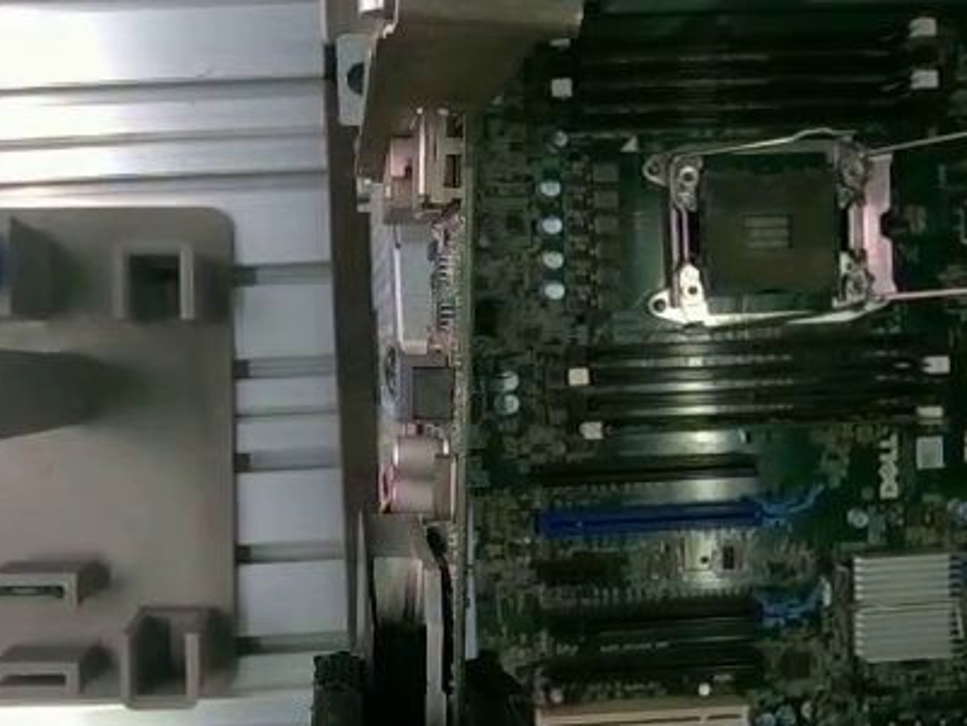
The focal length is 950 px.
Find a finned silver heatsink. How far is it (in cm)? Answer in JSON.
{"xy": [907, 592], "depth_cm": 39.5}
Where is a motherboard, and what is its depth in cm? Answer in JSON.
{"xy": [772, 290], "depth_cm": 39.2}
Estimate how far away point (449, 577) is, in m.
0.142
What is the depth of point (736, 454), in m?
0.394
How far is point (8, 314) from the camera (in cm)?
36.5
